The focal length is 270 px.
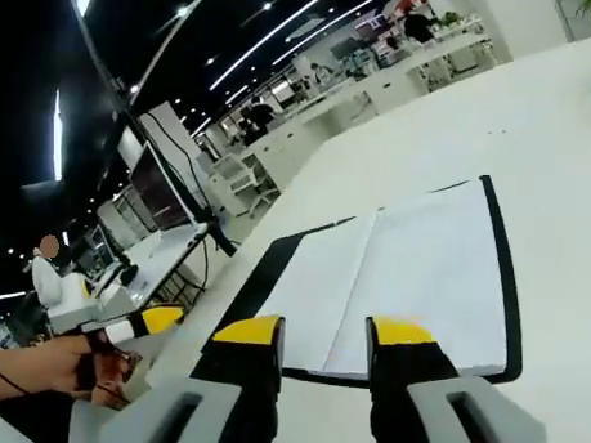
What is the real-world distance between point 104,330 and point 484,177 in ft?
1.854

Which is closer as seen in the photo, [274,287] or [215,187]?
[274,287]

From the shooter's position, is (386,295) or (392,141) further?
(392,141)

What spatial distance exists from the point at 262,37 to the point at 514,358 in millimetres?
5782

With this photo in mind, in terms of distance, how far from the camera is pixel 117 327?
9.56 inches

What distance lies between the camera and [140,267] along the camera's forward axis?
76.3 centimetres

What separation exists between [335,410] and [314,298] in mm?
180

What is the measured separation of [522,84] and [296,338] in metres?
0.823

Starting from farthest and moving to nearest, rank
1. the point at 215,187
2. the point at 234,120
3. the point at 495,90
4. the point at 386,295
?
the point at 234,120, the point at 215,187, the point at 495,90, the point at 386,295

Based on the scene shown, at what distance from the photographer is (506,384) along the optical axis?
5.50 inches

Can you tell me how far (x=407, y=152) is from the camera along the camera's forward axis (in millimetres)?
602

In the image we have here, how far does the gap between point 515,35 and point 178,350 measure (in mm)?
3093

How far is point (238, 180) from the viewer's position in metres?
3.387

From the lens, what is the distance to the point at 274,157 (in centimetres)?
289.1

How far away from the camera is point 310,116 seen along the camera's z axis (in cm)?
271.3

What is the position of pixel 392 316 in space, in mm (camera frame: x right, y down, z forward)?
(103, 105, 272)

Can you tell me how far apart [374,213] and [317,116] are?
2618 millimetres

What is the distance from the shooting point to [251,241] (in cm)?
75.8

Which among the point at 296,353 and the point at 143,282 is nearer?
the point at 296,353

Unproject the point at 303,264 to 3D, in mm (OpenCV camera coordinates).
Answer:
(13, 78, 490)

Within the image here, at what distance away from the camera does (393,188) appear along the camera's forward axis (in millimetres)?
509

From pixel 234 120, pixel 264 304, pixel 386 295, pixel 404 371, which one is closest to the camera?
pixel 404 371

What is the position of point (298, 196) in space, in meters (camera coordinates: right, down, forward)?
(0.008, -0.076, 0.827)
